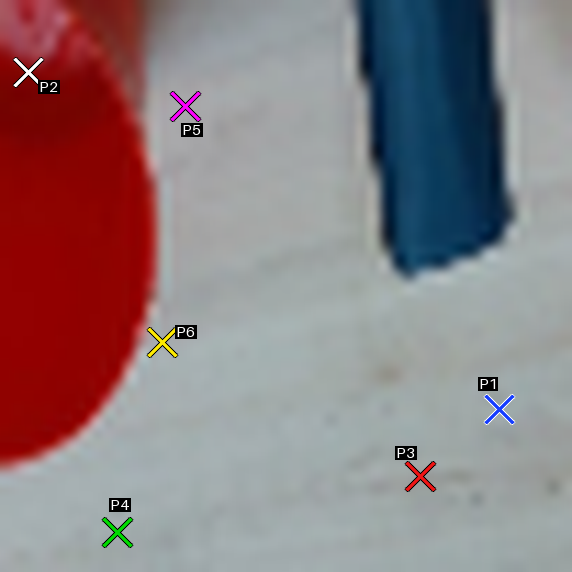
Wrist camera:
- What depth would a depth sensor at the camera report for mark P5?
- 336 mm
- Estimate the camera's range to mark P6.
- 358 mm
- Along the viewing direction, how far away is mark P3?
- 372 mm
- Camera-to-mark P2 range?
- 328 mm
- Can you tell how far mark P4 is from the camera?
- 376 mm
